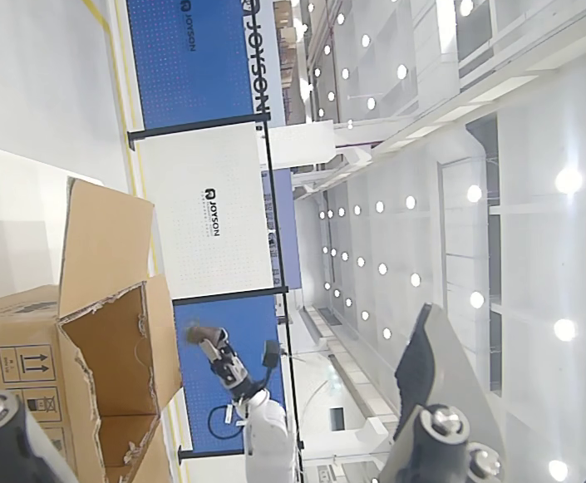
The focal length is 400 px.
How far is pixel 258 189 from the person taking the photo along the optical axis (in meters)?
3.253

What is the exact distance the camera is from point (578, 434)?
12.572 feet

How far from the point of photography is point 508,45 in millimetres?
4372

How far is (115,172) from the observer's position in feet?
9.225

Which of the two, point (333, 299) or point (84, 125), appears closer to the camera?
point (84, 125)

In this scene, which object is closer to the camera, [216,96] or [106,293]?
[106,293]

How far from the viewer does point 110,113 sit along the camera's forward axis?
284.9cm

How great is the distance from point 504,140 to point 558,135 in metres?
0.659

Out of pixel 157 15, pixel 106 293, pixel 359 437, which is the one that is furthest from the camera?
pixel 359 437

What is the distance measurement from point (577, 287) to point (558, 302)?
25.6cm

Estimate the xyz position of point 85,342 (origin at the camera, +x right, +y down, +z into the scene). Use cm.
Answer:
(-33.2, 16.0, 58.6)

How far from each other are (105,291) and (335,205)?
7.051 m

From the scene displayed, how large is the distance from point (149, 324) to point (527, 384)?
15.951 ft

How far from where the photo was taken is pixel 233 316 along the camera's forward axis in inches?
130.16

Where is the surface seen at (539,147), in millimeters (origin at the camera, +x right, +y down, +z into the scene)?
(2361, -893, 4287)

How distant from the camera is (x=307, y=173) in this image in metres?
6.931

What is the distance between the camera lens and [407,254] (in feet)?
21.113

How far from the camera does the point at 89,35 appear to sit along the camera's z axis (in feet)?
8.518

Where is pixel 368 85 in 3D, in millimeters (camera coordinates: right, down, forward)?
(1144, -2394, 6695)

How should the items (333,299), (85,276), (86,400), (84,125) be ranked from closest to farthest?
(86,400), (85,276), (84,125), (333,299)

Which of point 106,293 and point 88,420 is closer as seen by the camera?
point 88,420

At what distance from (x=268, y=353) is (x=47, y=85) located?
6.275 feet

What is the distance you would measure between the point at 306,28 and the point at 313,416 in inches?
251.35
